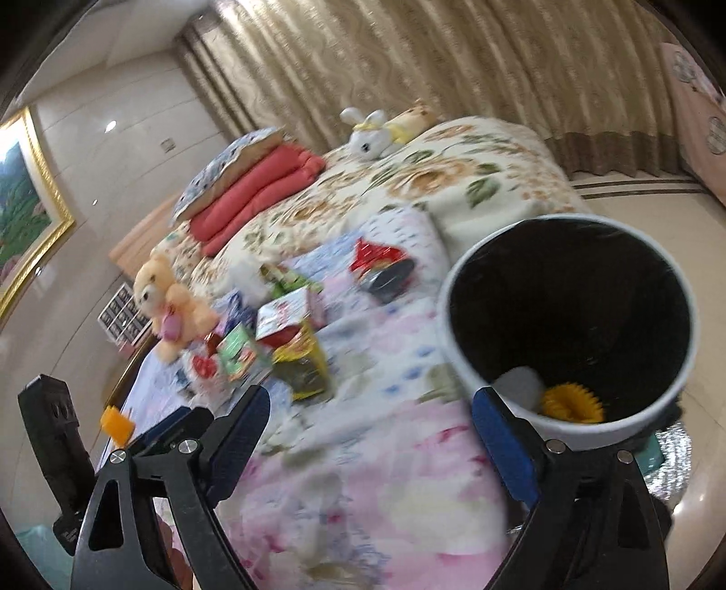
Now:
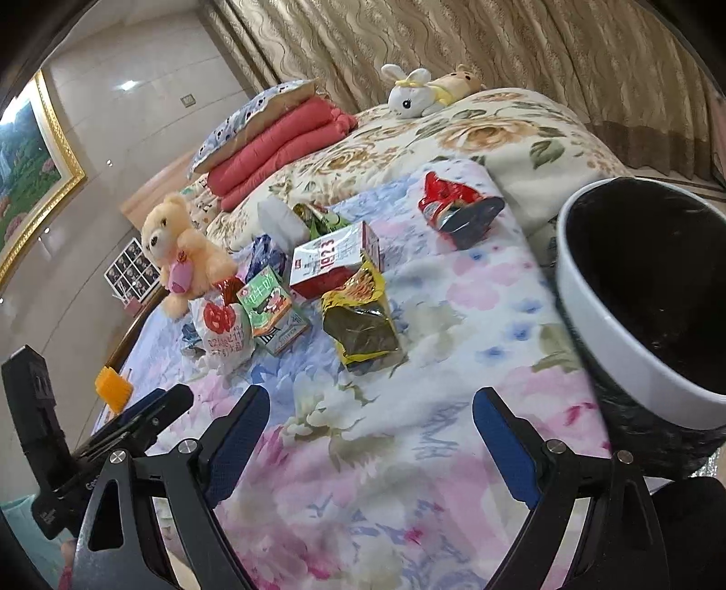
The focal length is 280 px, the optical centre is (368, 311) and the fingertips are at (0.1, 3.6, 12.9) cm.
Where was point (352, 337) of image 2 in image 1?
[300, 379]
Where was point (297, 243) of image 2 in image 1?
[262, 302]
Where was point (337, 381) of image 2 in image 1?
[289, 412]
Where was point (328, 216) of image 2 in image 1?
[288, 274]
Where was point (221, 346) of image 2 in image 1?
[207, 389]
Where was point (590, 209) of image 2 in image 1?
[491, 256]
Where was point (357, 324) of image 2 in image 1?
[304, 369]
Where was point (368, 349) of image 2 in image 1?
[310, 388]
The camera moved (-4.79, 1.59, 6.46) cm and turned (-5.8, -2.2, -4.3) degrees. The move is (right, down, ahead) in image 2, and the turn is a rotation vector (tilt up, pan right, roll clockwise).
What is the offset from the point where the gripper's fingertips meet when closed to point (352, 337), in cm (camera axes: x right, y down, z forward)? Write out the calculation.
Same point in image 1: (300, 379)
Lens distortion: too large to triangulate
Depth by eye ≈ 17.2 cm
Right of the camera = (x − centre x) × depth / focal length = (352 − 368) × 17.2 / 280 = -1.0 cm
Down from the camera = (y − centre y) × depth / focal length = (337 − 311) × 17.2 / 280 = 1.6 cm
From the fingertips = (right, down, depth) − fingertips = (-1.0, 1.6, 17.2) − (0.1, 3.6, 12.9) = (-1.1, -2.0, 4.3) cm
Would the fingertips close on that exact spot? no
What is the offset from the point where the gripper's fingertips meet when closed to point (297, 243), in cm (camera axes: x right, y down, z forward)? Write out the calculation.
Same point in image 1: (262, 302)
Lens distortion: too large to triangulate
Depth by eye ≈ 29.6 cm
Right of the camera ≈ -7.9 cm
Down from the camera ≈ -7.5 cm
From the fingertips = (right, down, depth) − fingertips = (-7.9, -7.5, 29.6) − (0.1, 3.6, 12.9) = (-8.0, -11.1, 16.7) cm
Would the fingertips close on that exact spot? no
